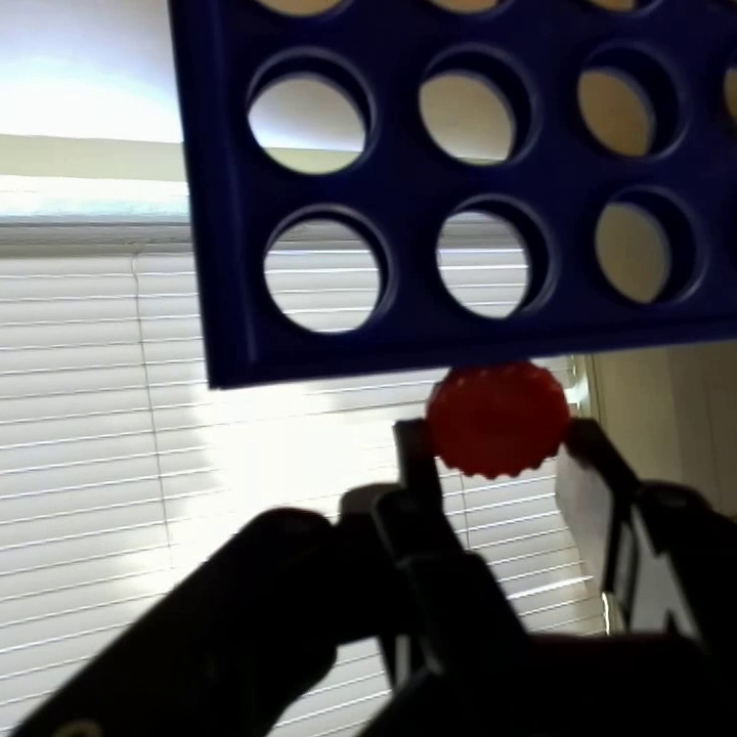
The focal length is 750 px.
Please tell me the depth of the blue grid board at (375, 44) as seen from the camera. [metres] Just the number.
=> 0.157
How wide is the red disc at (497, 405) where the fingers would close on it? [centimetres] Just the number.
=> 3.0
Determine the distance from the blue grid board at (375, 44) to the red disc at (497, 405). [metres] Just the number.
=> 0.080
